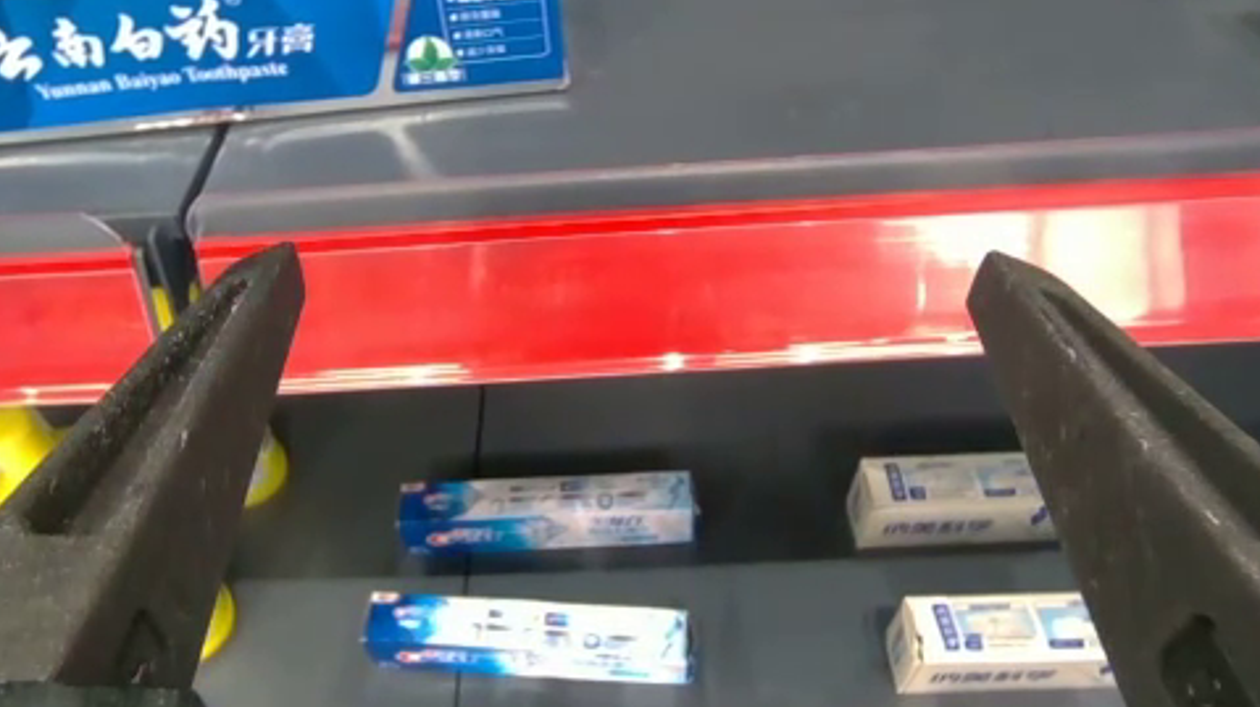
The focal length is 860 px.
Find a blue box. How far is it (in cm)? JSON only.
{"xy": [535, 513], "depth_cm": 60.2}
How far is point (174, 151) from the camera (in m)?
0.231
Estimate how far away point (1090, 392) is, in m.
0.096
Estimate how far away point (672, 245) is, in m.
0.205
